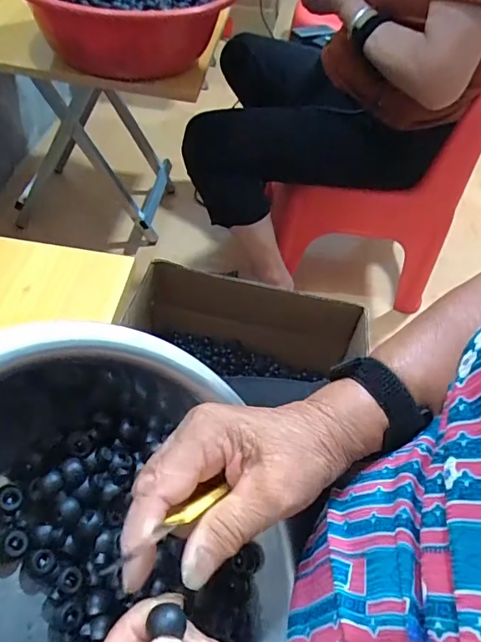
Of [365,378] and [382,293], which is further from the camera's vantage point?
[382,293]

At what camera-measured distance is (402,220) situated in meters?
0.993

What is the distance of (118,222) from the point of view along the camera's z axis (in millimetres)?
1150

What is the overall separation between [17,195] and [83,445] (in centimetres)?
107.1

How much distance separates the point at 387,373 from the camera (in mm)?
291

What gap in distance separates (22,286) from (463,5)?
26.23 inches

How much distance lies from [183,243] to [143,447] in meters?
0.920

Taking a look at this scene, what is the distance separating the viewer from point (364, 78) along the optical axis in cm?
80.7

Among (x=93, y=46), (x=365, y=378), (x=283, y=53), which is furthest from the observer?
(x=283, y=53)

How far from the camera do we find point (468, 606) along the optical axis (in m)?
0.169

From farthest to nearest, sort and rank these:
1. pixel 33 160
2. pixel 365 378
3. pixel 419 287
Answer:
pixel 33 160 > pixel 419 287 > pixel 365 378

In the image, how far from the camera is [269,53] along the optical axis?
971 mm

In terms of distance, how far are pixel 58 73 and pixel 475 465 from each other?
0.770 metres

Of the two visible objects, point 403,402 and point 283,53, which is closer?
point 403,402

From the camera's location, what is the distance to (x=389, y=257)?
1.337m

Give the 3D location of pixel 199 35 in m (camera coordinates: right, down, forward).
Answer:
(-0.062, -0.436, 0.706)

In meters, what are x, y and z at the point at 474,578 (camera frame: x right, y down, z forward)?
(0.083, 0.092, 0.173)

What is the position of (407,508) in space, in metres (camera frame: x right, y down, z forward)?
(0.081, 0.091, 0.234)

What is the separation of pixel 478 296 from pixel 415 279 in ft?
2.757

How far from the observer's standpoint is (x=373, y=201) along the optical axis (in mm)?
955

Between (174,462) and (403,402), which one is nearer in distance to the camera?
(174,462)

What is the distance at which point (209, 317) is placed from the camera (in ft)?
2.770

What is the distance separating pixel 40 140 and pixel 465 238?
4.218 feet
